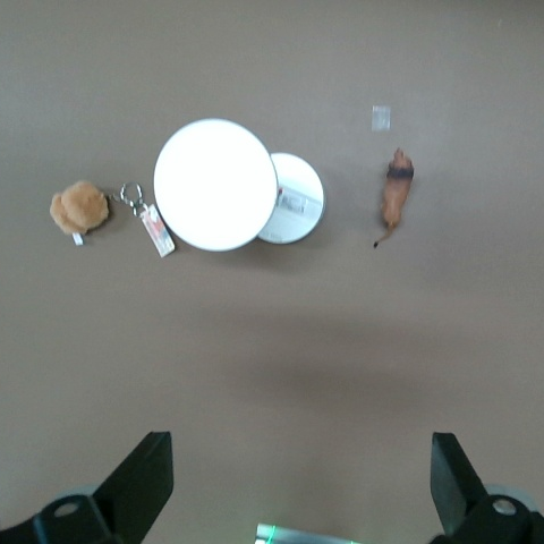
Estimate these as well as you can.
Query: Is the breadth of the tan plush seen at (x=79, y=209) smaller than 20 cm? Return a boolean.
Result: true
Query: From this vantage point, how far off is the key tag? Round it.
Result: 63 cm
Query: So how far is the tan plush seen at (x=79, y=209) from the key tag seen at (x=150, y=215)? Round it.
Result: 9 cm
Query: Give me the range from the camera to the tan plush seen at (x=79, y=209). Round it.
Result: 60 cm
